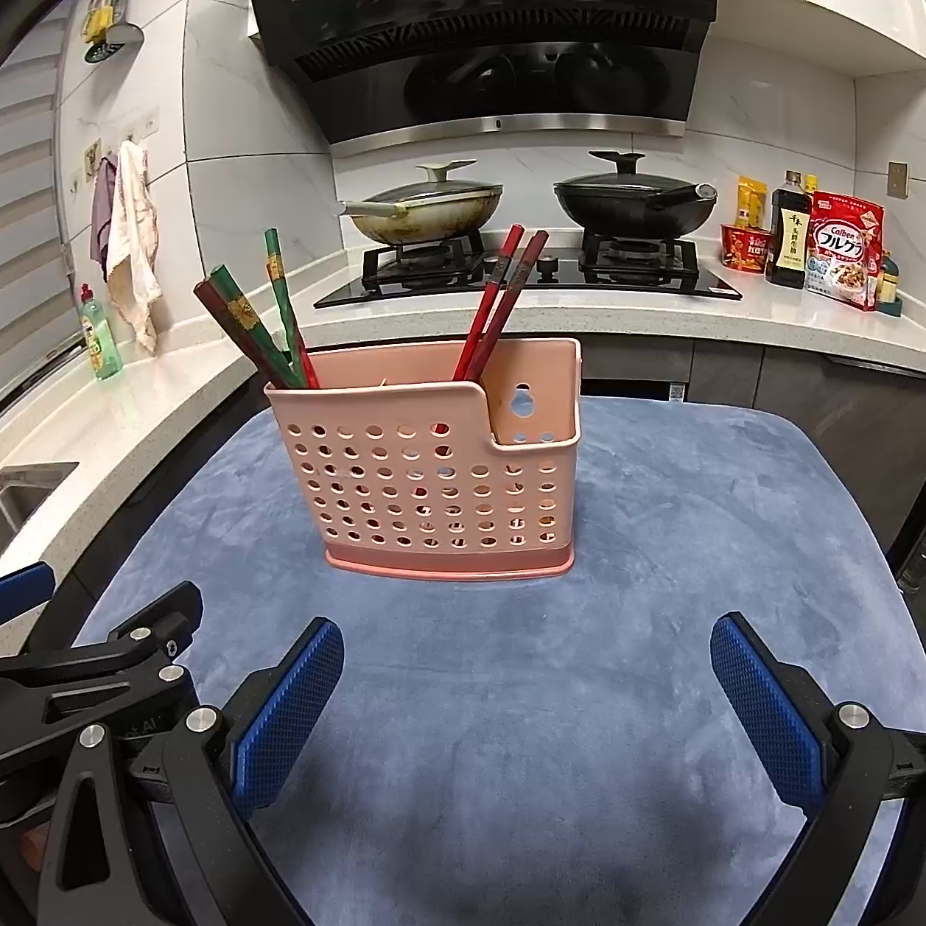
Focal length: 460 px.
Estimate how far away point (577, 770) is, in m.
0.206
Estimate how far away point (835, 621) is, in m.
0.261
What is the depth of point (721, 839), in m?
0.166
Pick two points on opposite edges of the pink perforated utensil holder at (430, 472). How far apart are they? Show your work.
Real size ≈ 16.0 cm
Edge pixels: (422, 343), (425, 578)
Size in pixels = √((425 − 422)² + (578 − 343)²) = 235 px
